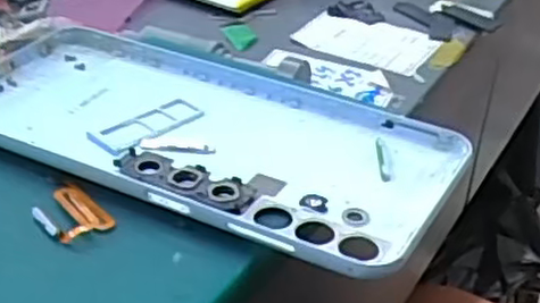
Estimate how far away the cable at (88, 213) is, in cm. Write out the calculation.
Edges: (54, 191), (116, 226)
Actual span ≈ 2.0 cm
Span in the image = sqrt((116 - 54)^2 + (226 - 191)^2) = 71 px
Focal length ≈ 780 px
Distance from the camera = focal length * actual span / span in the image = 780 * 2.0 / 71 = 22.0 cm
